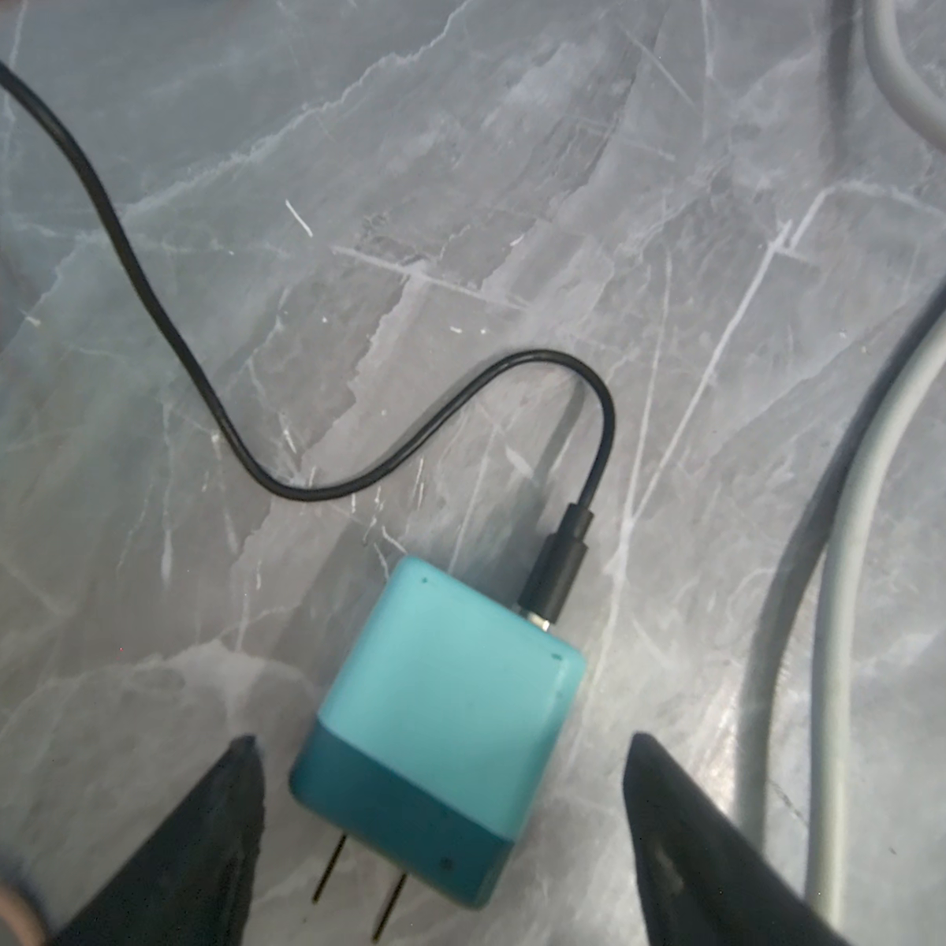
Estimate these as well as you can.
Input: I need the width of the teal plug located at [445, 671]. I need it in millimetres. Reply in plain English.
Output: Measured across, the teal plug located at [445, 671] comes to 40mm.
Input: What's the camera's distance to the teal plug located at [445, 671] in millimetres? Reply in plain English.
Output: As far as I can tell, the teal plug located at [445, 671] is 95mm from the camera.
